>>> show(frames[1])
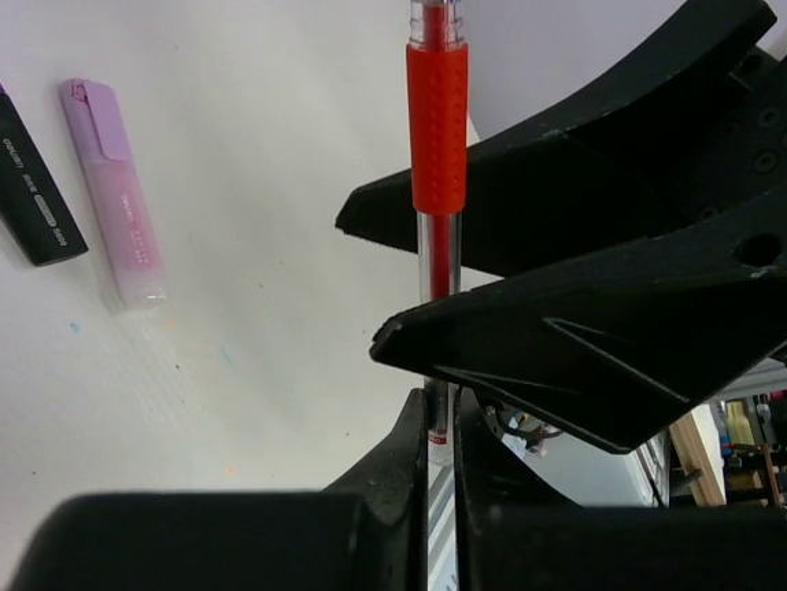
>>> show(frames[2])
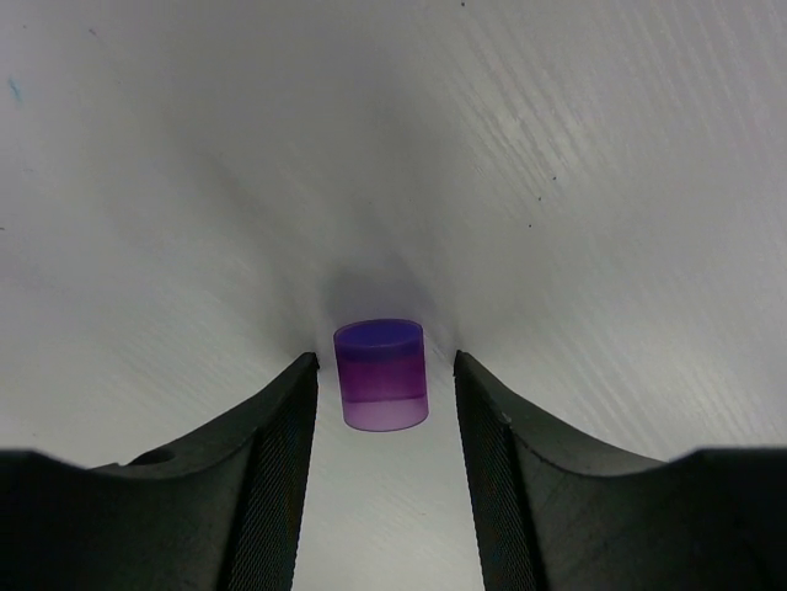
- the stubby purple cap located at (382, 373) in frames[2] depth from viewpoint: 13.7 centimeters
